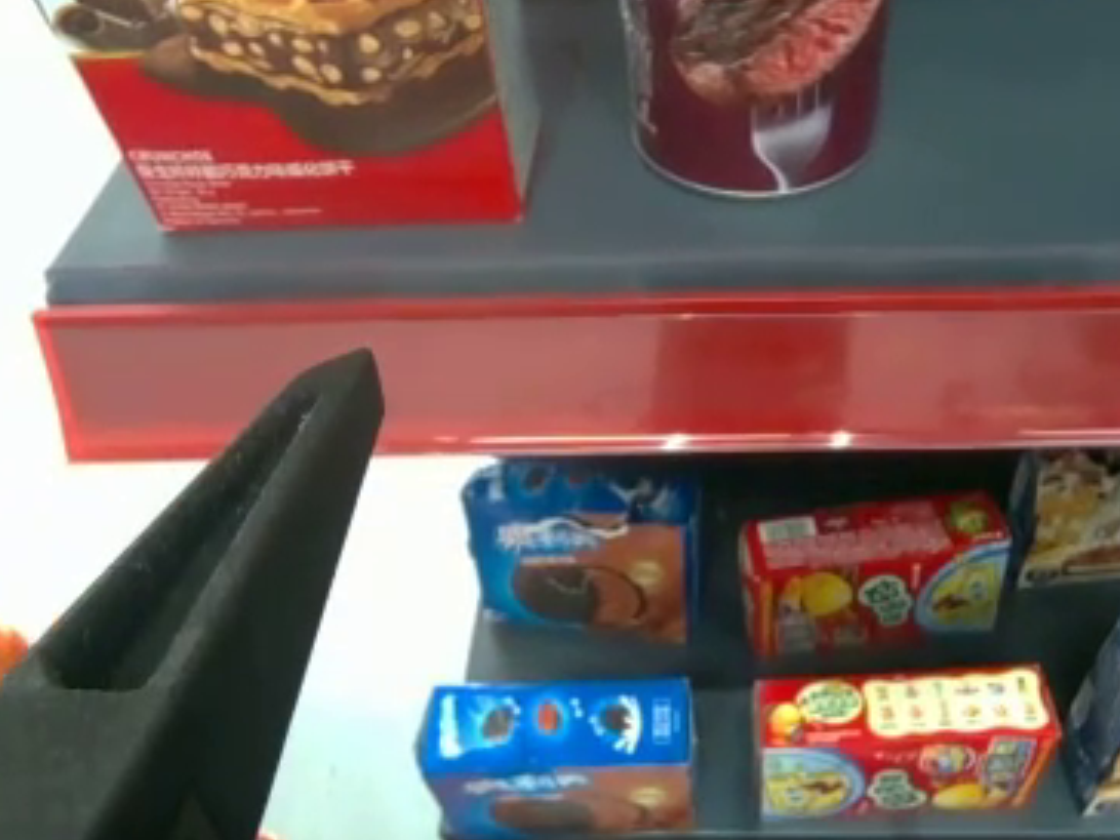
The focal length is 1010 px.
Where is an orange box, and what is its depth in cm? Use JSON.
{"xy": [881, 743], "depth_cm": 48.1}
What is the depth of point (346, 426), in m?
0.116
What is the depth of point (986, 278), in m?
0.238
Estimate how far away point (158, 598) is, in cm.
8.8
